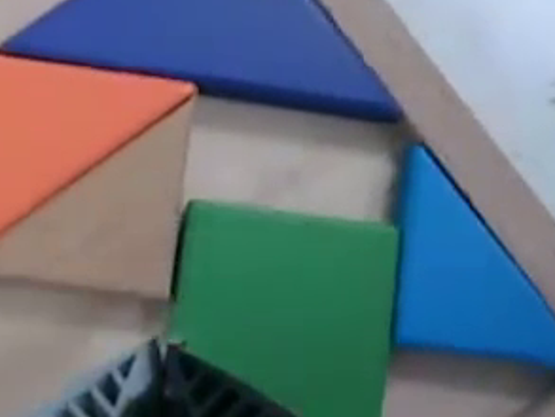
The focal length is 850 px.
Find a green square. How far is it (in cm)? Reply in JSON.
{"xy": [290, 306], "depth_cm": 13.6}
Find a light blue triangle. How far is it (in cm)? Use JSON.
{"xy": [459, 283], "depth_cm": 14.0}
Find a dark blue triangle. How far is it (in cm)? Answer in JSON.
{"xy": [203, 8], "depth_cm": 14.1}
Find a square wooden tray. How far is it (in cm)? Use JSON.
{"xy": [440, 126], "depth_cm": 14.4}
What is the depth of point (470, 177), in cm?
14.3
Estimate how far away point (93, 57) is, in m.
0.138
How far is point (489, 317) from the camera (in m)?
0.140
